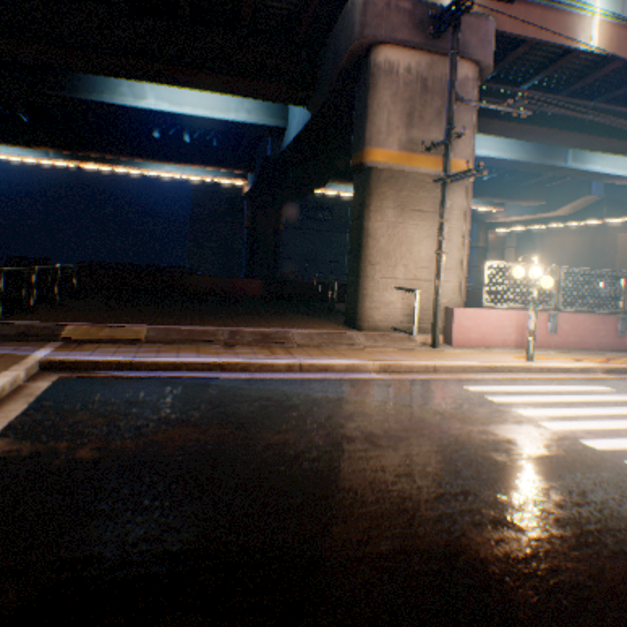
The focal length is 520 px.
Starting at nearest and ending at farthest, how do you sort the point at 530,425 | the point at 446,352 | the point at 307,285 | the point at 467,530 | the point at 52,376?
the point at 467,530 < the point at 530,425 < the point at 52,376 < the point at 446,352 < the point at 307,285

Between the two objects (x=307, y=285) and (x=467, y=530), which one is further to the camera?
(x=307, y=285)

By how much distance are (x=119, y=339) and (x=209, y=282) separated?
11195mm

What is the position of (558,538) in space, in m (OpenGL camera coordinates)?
(1.97, -1.79, -4.23)

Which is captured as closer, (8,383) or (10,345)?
(8,383)

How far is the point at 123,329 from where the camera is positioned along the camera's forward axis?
11559 mm

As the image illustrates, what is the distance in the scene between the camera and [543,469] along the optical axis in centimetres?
572

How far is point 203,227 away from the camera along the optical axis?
53.3m

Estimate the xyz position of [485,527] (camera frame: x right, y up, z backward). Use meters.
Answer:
(1.43, -1.74, -4.37)

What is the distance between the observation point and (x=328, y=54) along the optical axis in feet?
51.6

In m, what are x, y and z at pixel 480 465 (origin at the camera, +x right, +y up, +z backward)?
(1.83, -1.63, -5.73)

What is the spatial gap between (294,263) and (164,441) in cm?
5032

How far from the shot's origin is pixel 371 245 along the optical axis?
1391cm

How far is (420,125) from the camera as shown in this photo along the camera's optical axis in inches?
542

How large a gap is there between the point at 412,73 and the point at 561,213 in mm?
28754

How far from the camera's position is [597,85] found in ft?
60.5

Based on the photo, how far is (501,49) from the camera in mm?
16588

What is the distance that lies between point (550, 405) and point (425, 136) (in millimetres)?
8359

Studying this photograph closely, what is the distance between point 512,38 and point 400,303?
29.9 ft

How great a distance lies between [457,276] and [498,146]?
13.5 metres

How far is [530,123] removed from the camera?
19.1 metres

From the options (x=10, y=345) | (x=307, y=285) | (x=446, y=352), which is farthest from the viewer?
(x=307, y=285)
